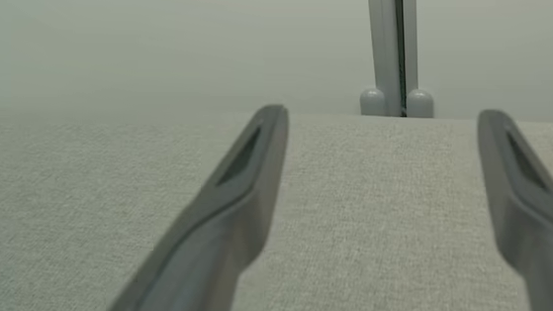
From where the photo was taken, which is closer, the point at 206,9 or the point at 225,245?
the point at 225,245

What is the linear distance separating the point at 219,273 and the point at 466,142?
1.062ft

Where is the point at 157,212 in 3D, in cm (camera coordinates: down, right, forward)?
(3.5, -7.5, 34.2)

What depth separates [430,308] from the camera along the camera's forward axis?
23.6cm

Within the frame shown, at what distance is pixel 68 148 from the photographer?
1.479 feet

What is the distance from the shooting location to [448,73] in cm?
63.7

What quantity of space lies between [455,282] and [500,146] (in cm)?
17.8

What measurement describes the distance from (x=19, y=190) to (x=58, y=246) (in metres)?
0.09

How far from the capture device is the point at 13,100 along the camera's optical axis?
39.04 inches

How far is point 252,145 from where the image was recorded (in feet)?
0.32

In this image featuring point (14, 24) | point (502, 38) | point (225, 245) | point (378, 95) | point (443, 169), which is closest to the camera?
point (225, 245)

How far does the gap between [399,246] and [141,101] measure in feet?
2.23

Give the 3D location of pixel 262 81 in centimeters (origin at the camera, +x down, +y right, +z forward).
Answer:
(-11.4, -2.2, 75.6)

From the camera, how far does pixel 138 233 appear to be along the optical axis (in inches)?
12.87

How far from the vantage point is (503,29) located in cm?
57.0

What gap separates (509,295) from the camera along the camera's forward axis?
231mm

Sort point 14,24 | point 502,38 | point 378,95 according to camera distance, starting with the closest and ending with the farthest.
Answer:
point 502,38
point 378,95
point 14,24

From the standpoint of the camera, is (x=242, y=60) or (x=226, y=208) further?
(x=242, y=60)

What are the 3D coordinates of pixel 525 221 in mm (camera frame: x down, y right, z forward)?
(11, 40, 74)

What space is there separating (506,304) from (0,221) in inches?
12.67

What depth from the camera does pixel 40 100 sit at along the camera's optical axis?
0.96 metres

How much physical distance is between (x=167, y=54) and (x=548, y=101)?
1.892 ft

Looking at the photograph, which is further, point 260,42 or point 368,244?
point 260,42
